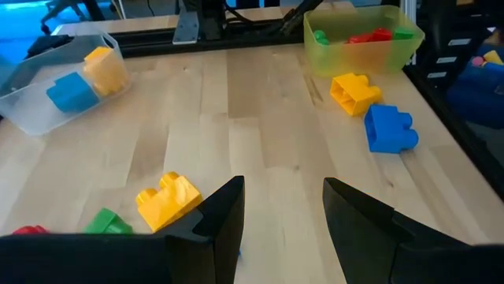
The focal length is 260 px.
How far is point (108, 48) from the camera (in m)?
0.421
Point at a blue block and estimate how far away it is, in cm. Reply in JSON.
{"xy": [392, 138], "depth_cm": 33.6}
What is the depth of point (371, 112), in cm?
36.6
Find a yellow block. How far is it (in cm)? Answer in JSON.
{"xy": [165, 204], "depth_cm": 28.6}
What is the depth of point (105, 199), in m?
0.329
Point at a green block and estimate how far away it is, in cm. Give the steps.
Location: (403, 34)
Opposite edges: (393, 33), (413, 33)
Apparent span = 413 - 393 = 20 px
Physical span ~ 3.2 cm
Depth = focal length * physical span / apparent span = 260 * 3.2 / 20 = 41.6 cm
